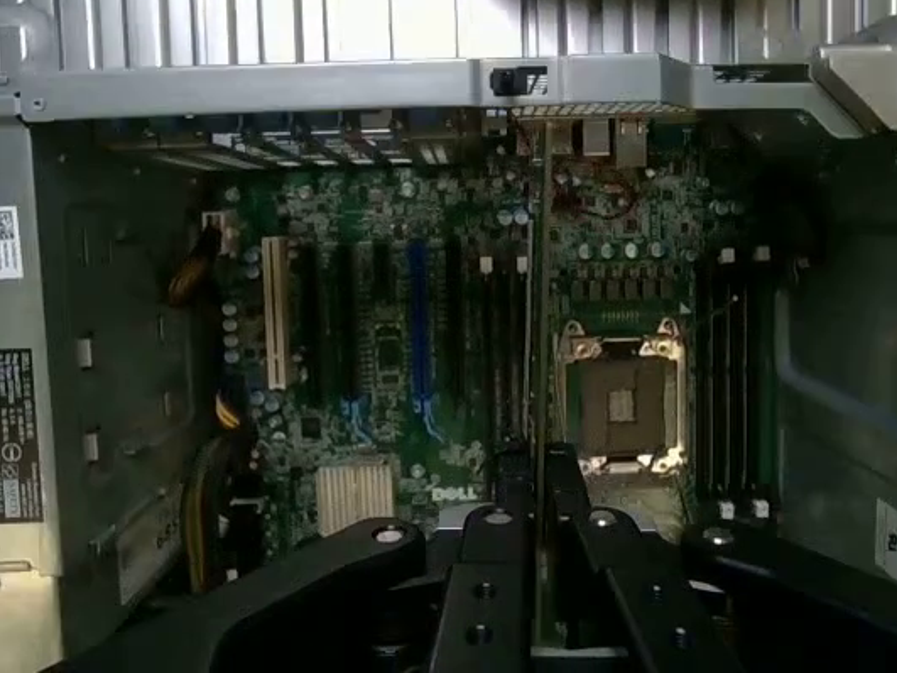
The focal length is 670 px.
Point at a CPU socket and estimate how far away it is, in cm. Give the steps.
Location: (620, 384)
Opposite edges: (621, 337), (621, 472)
Size in the image = 472 − 337 = 135 px
True size ≈ 8.0 cm
Depth = focal length × true size ÷ size in the image = 670 × 8.0 ÷ 135 = 39.7 cm
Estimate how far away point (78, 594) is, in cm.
25.4
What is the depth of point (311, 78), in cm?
22.8
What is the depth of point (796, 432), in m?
0.37
